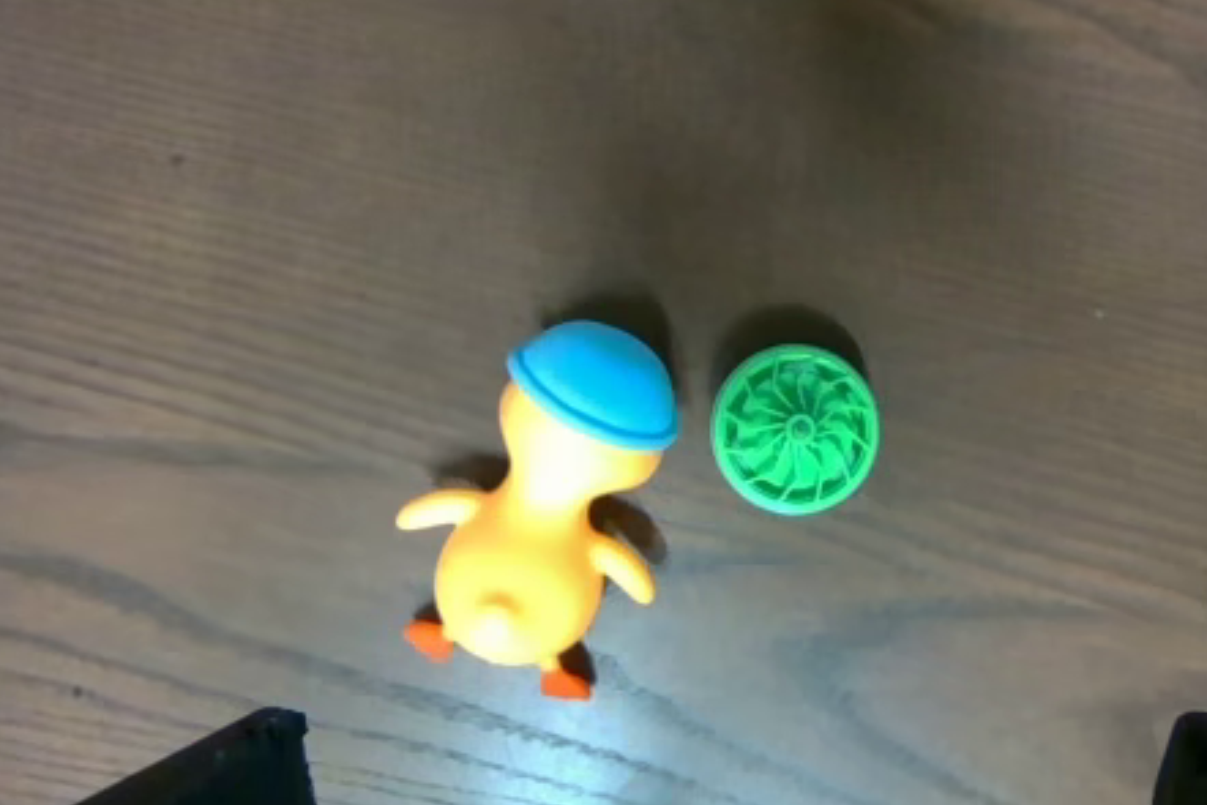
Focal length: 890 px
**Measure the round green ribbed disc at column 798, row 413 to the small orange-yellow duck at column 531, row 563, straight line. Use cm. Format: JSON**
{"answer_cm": 9.0}

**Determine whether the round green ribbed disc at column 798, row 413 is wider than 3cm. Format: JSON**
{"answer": true}

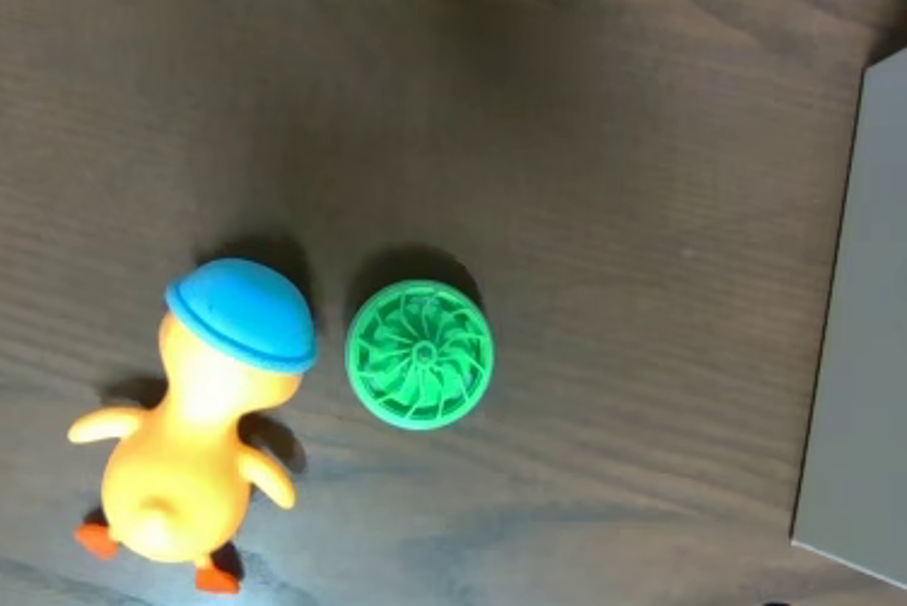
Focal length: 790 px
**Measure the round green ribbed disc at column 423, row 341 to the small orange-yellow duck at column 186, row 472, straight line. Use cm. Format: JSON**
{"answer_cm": 9.0}

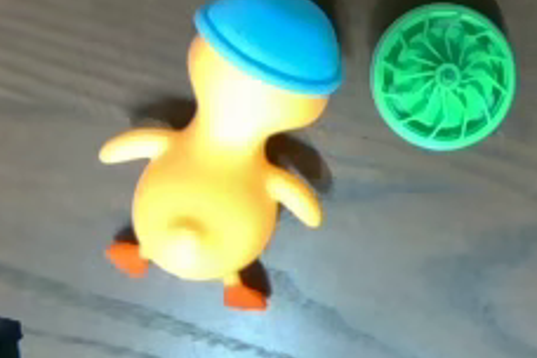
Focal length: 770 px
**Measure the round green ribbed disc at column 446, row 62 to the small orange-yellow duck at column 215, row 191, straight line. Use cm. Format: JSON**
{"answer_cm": 9.0}

